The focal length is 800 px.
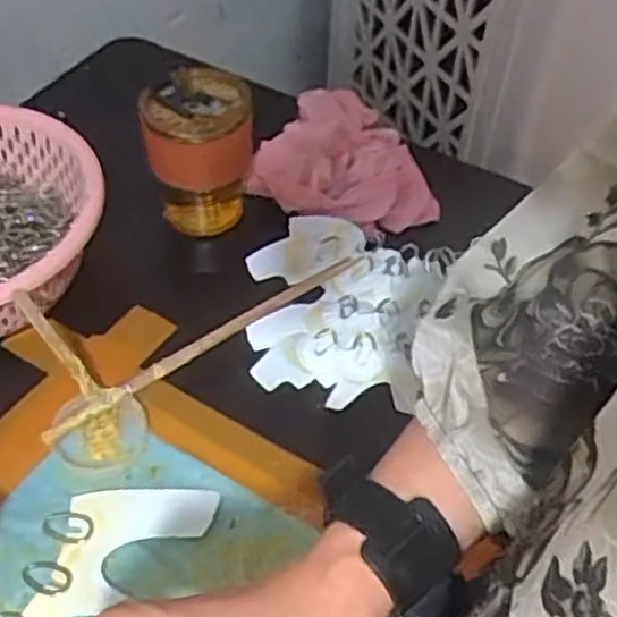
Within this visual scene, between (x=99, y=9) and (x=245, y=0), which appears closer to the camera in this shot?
(x=99, y=9)

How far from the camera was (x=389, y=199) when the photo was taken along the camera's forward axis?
66.9cm

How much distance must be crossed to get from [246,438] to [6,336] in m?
0.196

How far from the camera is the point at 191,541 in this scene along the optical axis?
49.1 centimetres

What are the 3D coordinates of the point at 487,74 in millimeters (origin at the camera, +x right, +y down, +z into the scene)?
(179, -235, 856)

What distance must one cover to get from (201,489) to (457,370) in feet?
0.850

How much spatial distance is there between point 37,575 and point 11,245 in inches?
10.66

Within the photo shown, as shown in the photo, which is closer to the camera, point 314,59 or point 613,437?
point 613,437

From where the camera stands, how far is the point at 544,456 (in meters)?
0.324

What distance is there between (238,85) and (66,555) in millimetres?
376

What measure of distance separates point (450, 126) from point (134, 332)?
1.606ft

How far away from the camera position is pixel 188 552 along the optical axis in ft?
1.599

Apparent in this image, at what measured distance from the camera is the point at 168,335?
607mm

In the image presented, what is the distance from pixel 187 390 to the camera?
574 millimetres

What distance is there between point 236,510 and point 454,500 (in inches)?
8.99

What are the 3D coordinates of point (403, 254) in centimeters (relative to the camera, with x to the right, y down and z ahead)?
(7.4, -4.2, 64.9)

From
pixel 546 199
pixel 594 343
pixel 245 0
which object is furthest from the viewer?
pixel 245 0

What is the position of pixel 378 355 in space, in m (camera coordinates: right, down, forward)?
(0.050, 0.035, 0.587)

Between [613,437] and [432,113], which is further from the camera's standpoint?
[432,113]

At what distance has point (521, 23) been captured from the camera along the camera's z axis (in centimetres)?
79.6

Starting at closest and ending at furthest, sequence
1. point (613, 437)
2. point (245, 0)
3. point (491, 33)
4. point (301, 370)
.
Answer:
point (613, 437) < point (301, 370) < point (491, 33) < point (245, 0)

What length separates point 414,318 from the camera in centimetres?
60.8

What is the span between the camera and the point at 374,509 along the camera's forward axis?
1.033 feet
